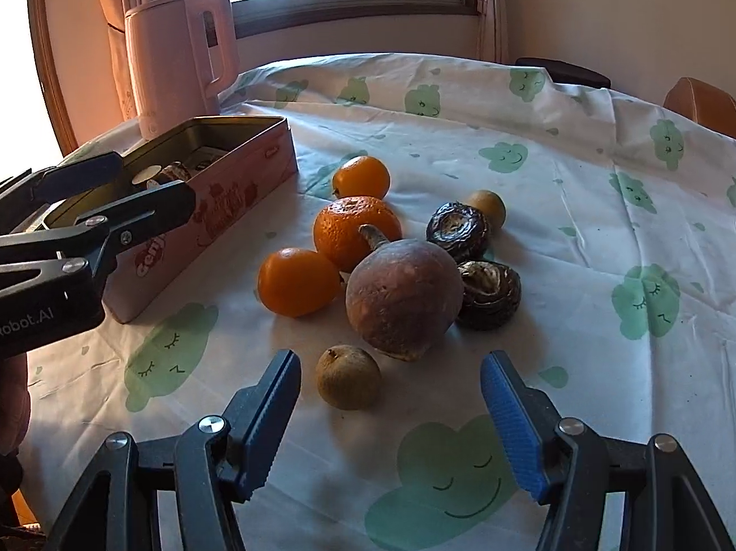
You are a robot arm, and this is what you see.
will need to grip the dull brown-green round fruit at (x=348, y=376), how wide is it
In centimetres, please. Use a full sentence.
The dull brown-green round fruit at (x=348, y=376) is roughly 2.4 cm across.
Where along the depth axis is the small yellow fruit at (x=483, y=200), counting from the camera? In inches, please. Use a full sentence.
The small yellow fruit at (x=483, y=200) appears at a camera distance of 7.9 in.
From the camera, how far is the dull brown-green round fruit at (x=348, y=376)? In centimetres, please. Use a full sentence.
From where the picture was taken, the dull brown-green round fruit at (x=348, y=376) is about 12.1 cm away.
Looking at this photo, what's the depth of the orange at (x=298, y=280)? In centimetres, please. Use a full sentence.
The camera is separated from the orange at (x=298, y=280) by 15.4 cm.
